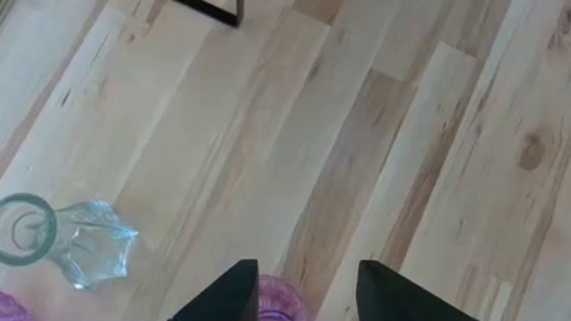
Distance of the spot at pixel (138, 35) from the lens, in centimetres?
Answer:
Its depth is about 39.5 centimetres.
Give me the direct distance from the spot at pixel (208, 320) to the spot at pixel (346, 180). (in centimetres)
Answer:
Around 31.3 centimetres, point to point.
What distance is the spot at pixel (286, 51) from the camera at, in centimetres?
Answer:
Roughly 40.2 centimetres from the viewpoint.
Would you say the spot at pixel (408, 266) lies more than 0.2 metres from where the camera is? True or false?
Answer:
true
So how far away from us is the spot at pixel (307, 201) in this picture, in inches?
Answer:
Estimated at 14.6 inches.
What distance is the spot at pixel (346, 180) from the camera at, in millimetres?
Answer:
Around 379 millimetres.
